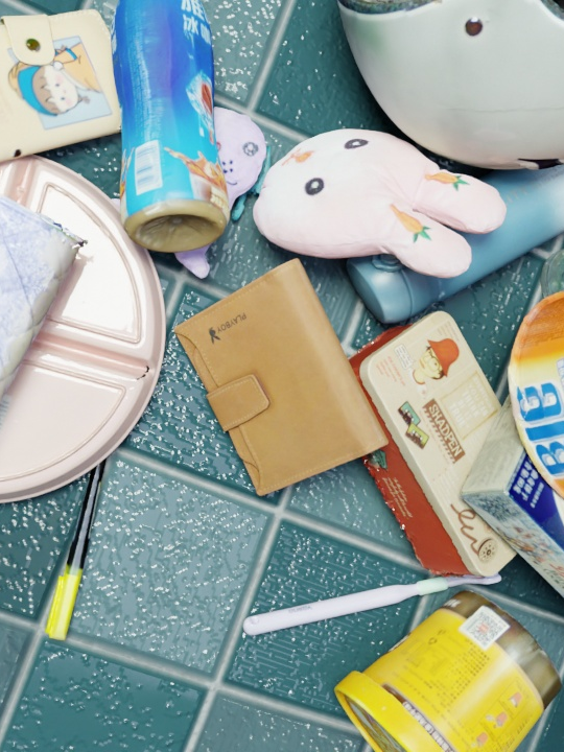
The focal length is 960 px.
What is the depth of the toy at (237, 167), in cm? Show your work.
Edge pixels: (245, 114), (201, 278)
Real span across the view ≈ 11.2 cm
Apparent span = √((245 − 201)² + (278 − 114)²) = 170 px
Distance = focal length × real span ÷ apparent span = 960 × 11.2 ÷ 170 = 63.2 cm
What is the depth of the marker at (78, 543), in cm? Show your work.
Edge pixels: (100, 464), (53, 638)
Real span across the view ≈ 11.9 cm
Apparent span = √((100 − 53)² + (638 − 464)²) = 180 px
Distance = focal length × real span ÷ apparent span = 960 × 11.9 ÷ 180 = 63.5 cm
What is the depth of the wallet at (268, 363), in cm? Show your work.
Edge pixels: (234, 291), (323, 472)
Real span across the view ≈ 13.2 cm
Apparent span = √((323 − 234)² + (472 − 291)²) = 202 px
Distance = focal length × real span ÷ apparent span = 960 × 13.2 ÷ 202 = 62.7 cm
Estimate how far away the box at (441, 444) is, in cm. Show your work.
Edge pixels: (436, 310), (475, 576)
Real span across the view ≈ 18.5 cm
Apparent span = √((475 − 436)² + (576 − 310)²) = 269 px
Distance = focal length × real span ÷ apparent span = 960 × 18.5 ÷ 269 = 66.0 cm
